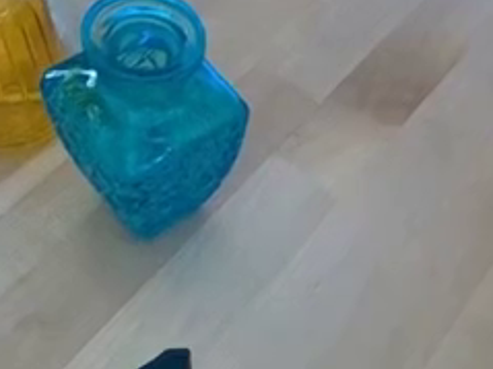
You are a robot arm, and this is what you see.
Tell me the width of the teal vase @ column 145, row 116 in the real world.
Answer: 7.6 cm
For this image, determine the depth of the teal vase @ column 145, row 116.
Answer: 27.0 cm
